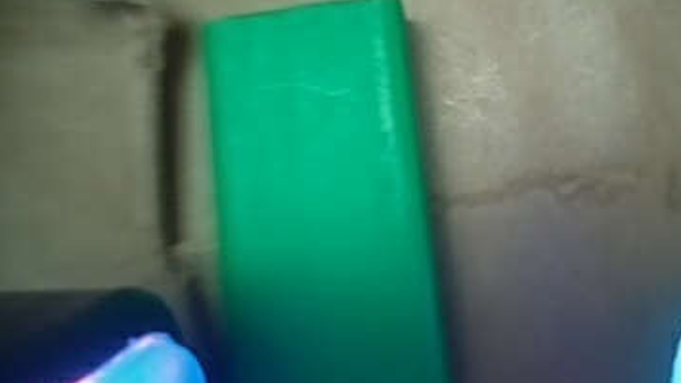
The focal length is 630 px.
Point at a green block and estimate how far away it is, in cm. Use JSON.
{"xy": [329, 272], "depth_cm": 8.5}
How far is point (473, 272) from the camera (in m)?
0.10
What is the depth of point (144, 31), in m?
0.10
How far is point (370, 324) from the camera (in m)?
0.08
